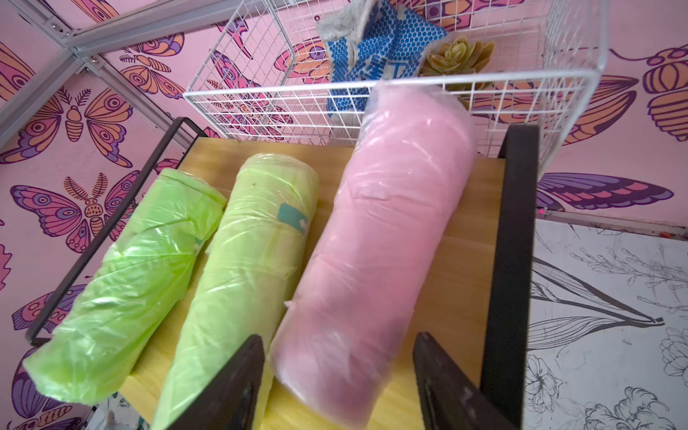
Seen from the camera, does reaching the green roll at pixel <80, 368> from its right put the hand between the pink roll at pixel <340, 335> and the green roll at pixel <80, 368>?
yes

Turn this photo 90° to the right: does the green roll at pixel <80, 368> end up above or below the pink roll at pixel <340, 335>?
above

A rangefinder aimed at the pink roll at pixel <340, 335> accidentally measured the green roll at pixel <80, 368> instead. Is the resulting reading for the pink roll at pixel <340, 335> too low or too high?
too high

